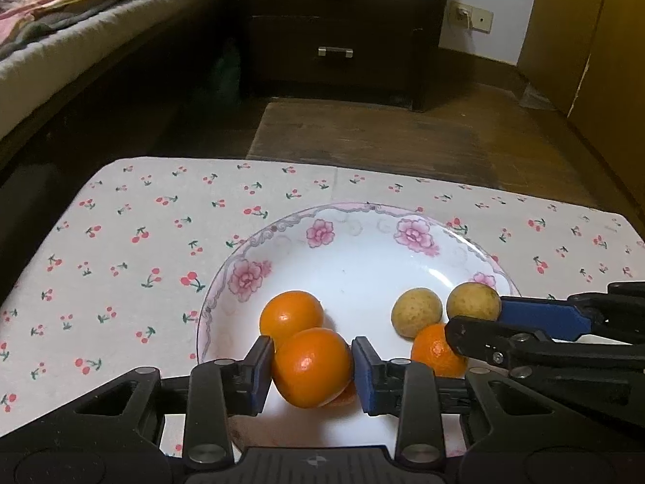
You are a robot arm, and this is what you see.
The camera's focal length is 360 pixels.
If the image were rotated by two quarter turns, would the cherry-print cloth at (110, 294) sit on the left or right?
right
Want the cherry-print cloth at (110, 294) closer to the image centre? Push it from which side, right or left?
left
